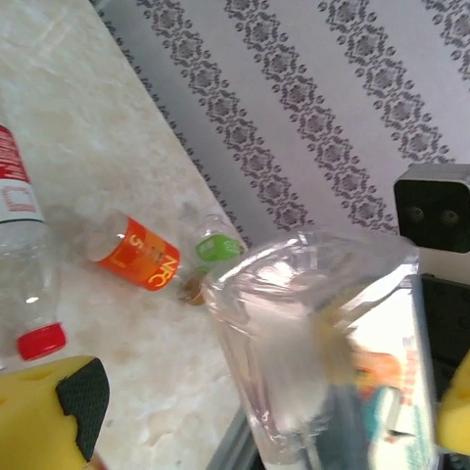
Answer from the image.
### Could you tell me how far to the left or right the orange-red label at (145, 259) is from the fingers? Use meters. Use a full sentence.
Seen from the wrist camera, the orange-red label at (145, 259) is offset from the fingertips by 0.155 m to the left.

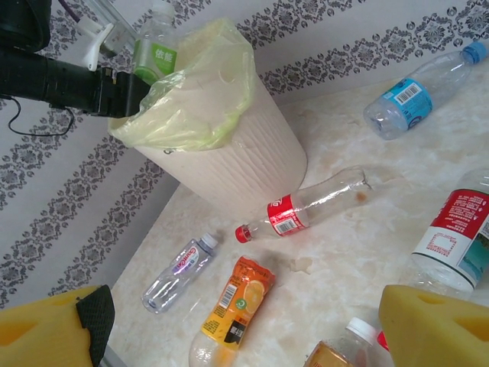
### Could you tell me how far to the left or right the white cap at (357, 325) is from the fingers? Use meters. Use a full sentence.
Seen from the wrist camera, the white cap at (357, 325) is offset from the fingertips by 0.122 m to the right.

